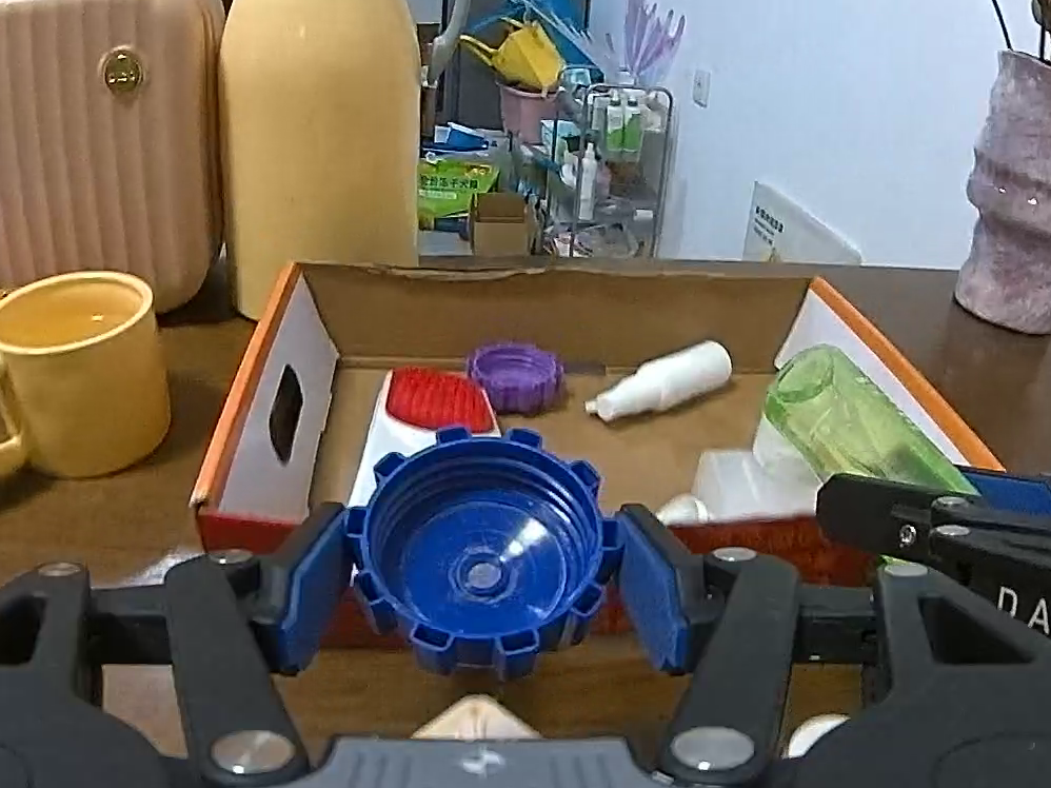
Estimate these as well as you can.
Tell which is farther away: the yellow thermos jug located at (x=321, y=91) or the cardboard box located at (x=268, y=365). the yellow thermos jug
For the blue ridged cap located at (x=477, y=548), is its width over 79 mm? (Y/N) N
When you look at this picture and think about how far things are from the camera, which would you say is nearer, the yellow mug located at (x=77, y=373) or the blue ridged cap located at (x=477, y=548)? the blue ridged cap
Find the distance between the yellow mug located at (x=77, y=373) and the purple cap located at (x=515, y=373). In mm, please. approximately 235 mm
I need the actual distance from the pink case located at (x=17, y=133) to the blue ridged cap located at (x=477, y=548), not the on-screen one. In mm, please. approximately 442 mm
